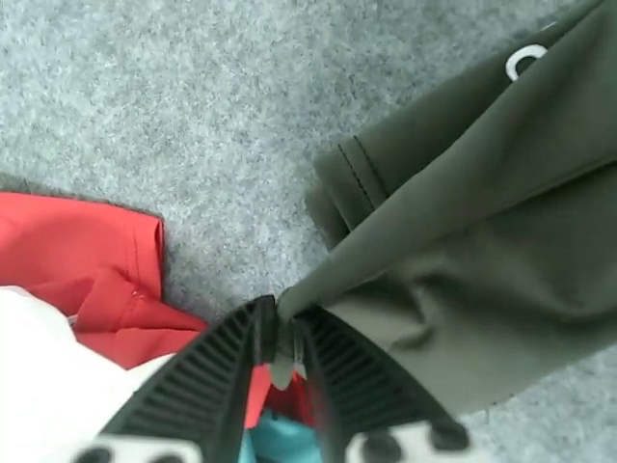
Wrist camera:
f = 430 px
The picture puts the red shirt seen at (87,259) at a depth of 0.195 m.
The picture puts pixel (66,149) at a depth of 0.194 m.
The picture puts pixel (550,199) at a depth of 0.136 m.
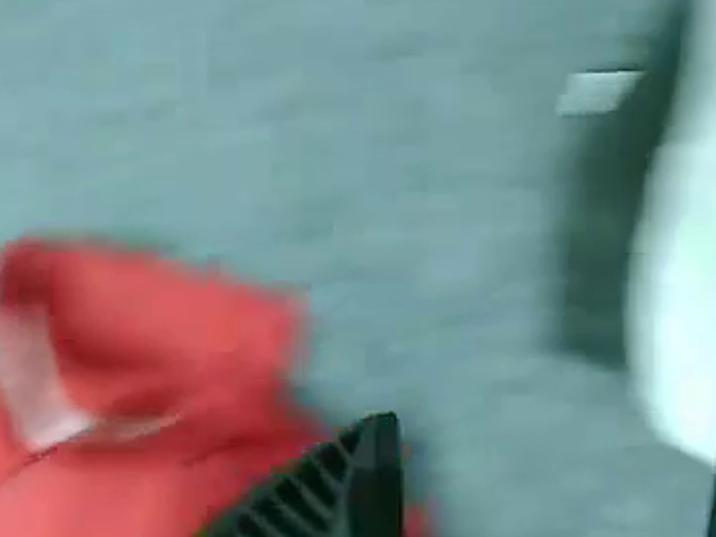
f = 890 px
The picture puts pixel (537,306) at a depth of 0.291 m.
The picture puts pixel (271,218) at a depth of 0.338 m.
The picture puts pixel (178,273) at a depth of 0.344 m.
